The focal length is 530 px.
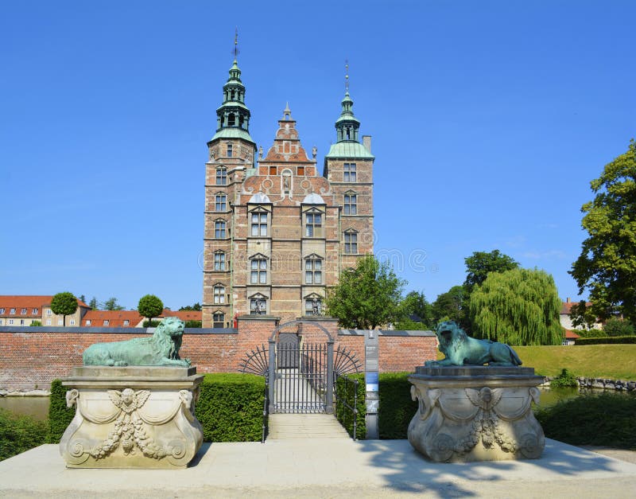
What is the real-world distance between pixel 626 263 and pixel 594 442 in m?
16.0

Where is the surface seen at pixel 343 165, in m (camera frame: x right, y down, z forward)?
(2.04, -6.64, 41.81)

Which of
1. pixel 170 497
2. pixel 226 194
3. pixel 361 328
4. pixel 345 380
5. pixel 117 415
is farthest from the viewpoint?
pixel 226 194

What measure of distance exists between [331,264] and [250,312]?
250 inches

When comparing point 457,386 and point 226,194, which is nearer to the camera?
point 457,386

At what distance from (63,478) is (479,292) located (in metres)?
36.7

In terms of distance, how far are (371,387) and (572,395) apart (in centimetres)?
1746

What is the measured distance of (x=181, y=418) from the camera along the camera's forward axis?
24.6 feet

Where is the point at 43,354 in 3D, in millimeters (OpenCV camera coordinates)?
(-9983, 3814, 19281)

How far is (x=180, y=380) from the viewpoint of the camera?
7.50 m

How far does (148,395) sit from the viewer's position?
748 cm

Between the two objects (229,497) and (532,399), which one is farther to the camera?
(532,399)

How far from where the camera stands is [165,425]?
24.6ft

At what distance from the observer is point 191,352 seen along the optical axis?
762 inches

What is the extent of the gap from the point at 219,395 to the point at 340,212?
31.1 meters

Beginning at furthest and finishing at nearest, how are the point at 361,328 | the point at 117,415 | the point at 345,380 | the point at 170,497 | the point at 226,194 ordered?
the point at 226,194 > the point at 361,328 > the point at 345,380 > the point at 117,415 > the point at 170,497

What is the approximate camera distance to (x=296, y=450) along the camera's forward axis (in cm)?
895

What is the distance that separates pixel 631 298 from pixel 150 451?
23461 millimetres

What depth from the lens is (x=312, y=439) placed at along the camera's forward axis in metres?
10.2

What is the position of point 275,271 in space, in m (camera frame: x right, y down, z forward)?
(-2.90, 1.52, 36.19)

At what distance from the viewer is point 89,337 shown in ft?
63.2

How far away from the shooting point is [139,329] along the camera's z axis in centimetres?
1941

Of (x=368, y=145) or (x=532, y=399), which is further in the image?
(x=368, y=145)
